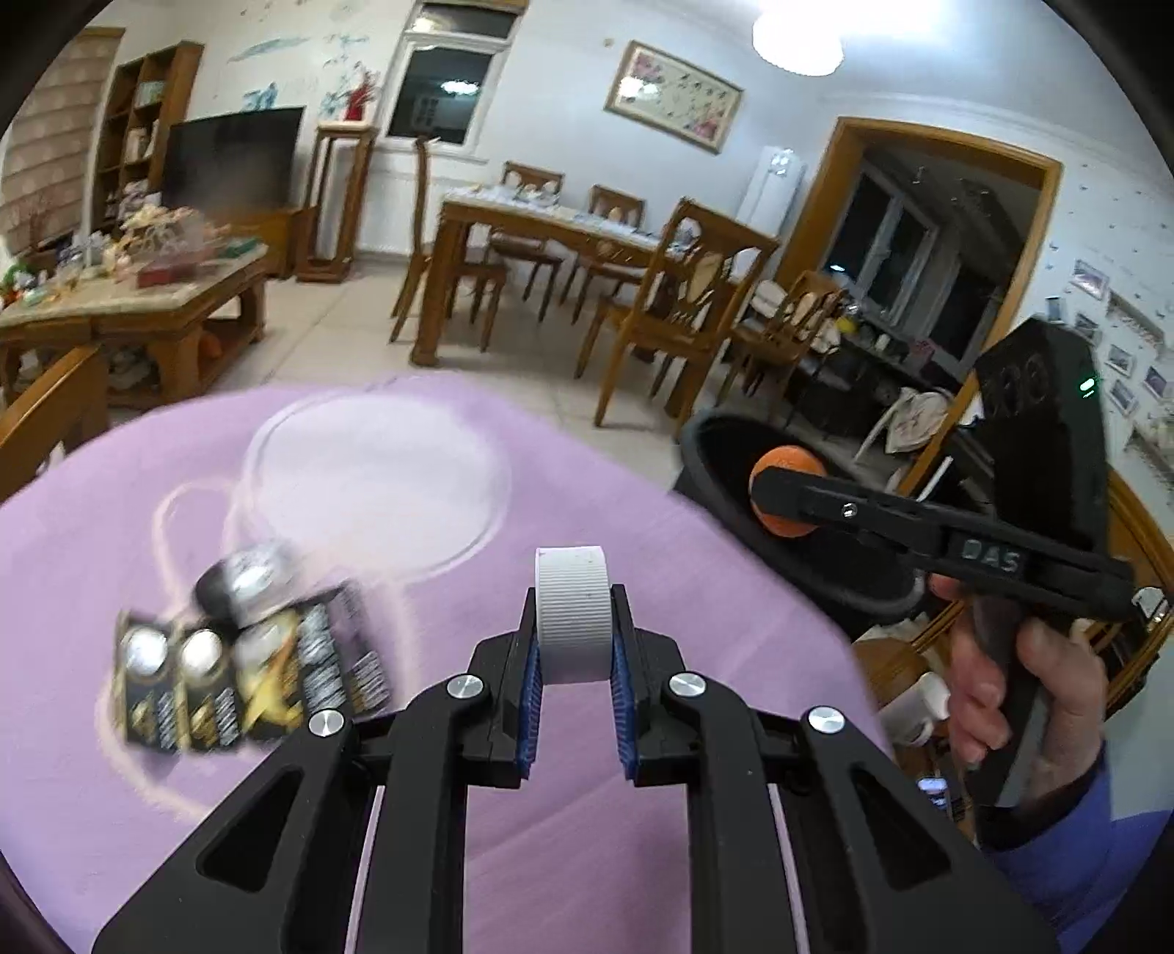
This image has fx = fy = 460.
Measured side to side, is the white ribbed cap larger than 29 mm? (yes/no) no
In terms of distance to the camera, which is greater: the white ribbed cap or the purple cloth? Tell me briefly. Probably the purple cloth.
